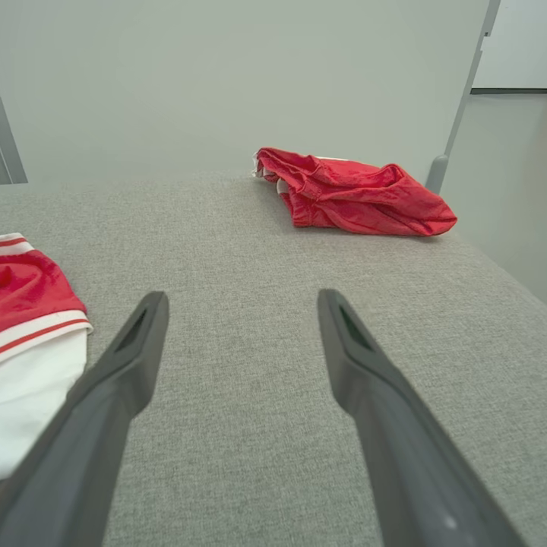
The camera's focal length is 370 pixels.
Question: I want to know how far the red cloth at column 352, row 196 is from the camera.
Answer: Close to 31.7 cm.

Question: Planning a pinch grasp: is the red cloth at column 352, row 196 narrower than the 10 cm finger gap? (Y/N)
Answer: Y

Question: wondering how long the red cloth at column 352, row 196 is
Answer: 16.2 cm, roughly.

